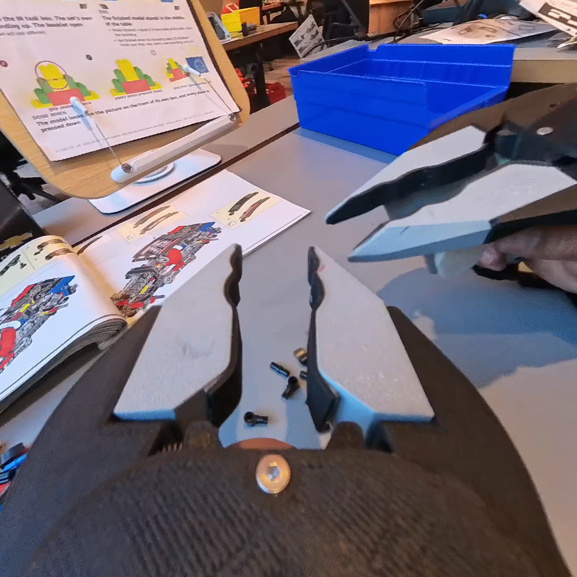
The distance from the camera to the loose black pins located at (278, 368) is 217 millimeters.
Straight-line distance, the loose black pins located at (278, 368) to the open instruction booklet located at (47, 302): 228 millimeters.
Between the open instruction booklet located at (47, 302) and the spot at pixel (473, 395), the object deeper in the scene is the open instruction booklet located at (47, 302).
The estimated depth of the spot at pixel (246, 164) from the camera is 481 millimeters.
The spot at pixel (152, 107) has a depth from the camera of 364 millimeters.
Along the camera's viewing axis, the spot at pixel (239, 526) is 46 millimeters out.
